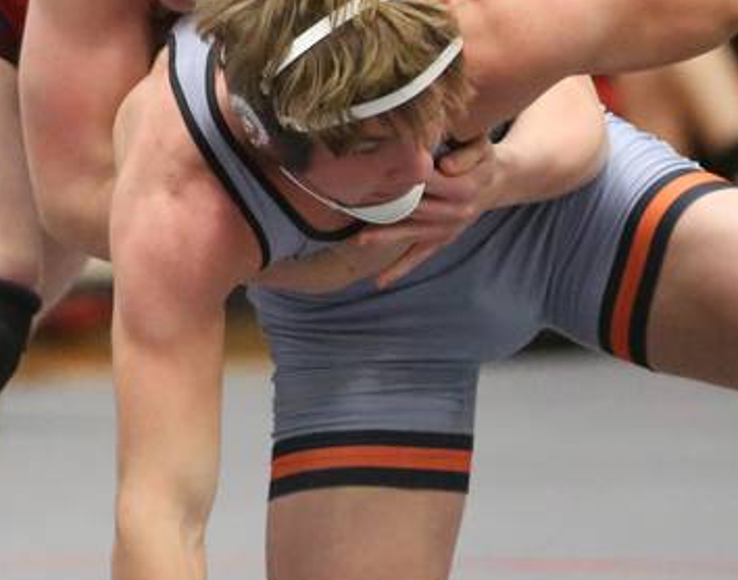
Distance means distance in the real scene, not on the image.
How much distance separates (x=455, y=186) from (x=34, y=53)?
66cm

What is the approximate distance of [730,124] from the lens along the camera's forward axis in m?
15.0

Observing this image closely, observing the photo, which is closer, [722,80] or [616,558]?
[616,558]

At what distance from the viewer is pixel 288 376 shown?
630 cm

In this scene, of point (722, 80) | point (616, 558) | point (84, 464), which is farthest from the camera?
point (722, 80)

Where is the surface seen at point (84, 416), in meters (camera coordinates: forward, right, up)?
(13.45, -0.58, -0.26)

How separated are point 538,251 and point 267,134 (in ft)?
2.89

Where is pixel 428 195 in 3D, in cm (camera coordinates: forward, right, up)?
(561, 5, 8)

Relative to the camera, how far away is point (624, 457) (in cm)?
1197

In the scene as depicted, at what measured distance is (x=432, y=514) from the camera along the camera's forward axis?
6.14 metres

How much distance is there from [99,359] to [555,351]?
116 cm

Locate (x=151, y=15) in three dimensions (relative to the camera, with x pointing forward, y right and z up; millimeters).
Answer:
(6217, -205, 258)

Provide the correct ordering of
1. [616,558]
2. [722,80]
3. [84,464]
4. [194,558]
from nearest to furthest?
[194,558] → [616,558] → [84,464] → [722,80]

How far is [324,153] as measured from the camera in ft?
17.4

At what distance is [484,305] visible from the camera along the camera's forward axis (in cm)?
619

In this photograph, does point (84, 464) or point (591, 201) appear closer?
point (591, 201)

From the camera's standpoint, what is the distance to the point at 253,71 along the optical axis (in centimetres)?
529

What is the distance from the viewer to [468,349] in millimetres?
6273

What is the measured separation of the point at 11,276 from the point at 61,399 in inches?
304

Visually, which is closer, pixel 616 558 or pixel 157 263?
pixel 157 263

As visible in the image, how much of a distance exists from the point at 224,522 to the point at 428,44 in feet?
17.0

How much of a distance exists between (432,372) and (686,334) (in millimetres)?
291

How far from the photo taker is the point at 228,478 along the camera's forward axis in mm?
11525
